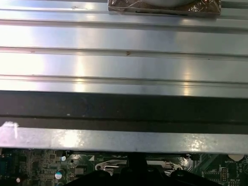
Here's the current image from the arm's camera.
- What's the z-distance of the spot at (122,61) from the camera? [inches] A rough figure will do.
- 9 in.
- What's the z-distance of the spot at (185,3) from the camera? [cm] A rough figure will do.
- 23 cm.
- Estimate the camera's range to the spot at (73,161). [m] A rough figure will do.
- 0.20 m.
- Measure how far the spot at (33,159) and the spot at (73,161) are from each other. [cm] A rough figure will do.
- 5 cm.
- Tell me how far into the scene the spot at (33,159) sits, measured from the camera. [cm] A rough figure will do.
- 20 cm.
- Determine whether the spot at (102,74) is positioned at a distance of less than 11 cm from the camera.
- No.
